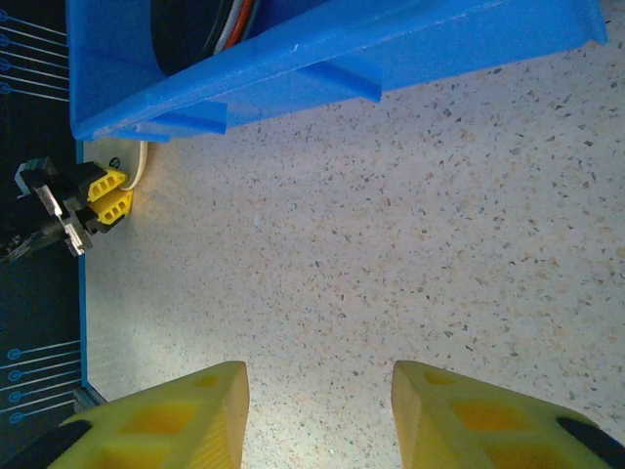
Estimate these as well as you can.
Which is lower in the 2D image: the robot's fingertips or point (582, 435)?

Point (582, 435)

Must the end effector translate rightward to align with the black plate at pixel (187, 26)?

No

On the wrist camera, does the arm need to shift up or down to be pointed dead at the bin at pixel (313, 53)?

Up

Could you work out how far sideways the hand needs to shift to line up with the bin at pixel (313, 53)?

Left: 2 millimeters

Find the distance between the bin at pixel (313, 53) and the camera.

130 millimeters

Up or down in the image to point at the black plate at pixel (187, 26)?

Up

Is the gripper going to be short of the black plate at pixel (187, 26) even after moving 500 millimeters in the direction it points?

No

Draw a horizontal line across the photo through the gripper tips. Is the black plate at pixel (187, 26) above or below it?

Above

